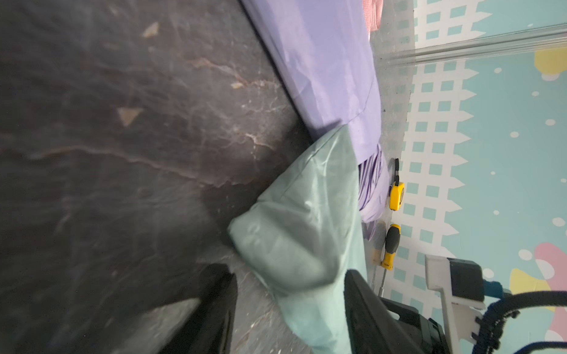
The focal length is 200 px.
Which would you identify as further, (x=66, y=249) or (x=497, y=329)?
(x=497, y=329)

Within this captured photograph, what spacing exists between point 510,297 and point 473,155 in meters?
0.489

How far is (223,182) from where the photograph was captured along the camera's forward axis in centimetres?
8.8

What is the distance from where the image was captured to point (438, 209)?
0.567 meters

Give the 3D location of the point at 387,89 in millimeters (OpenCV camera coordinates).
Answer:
(174, -137, 332)

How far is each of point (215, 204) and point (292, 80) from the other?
0.207ft

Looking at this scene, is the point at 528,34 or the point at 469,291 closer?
the point at 469,291

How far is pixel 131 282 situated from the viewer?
0.065 metres

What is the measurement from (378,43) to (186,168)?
11.13 inches

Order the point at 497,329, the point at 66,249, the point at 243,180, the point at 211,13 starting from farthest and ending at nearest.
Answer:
1. the point at 497,329
2. the point at 243,180
3. the point at 211,13
4. the point at 66,249

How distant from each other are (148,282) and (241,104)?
7.0 cm

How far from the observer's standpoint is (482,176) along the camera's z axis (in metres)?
0.523

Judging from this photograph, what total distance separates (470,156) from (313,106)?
2.158 ft

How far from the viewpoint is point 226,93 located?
0.082 meters

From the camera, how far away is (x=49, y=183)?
0.048 meters

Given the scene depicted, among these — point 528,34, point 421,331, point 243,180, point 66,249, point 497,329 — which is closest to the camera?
point 66,249

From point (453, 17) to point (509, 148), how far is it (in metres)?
0.345

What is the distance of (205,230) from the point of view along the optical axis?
0.084m

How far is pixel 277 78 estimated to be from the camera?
0.106 m

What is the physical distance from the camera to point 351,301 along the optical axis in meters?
0.084

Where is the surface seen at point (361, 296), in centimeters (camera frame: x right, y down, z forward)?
(2.9, 4.2, 7.7)

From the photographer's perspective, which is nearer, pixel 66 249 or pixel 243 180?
pixel 66 249

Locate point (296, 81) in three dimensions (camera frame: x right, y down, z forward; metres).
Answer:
(0.006, -0.042, 0.095)
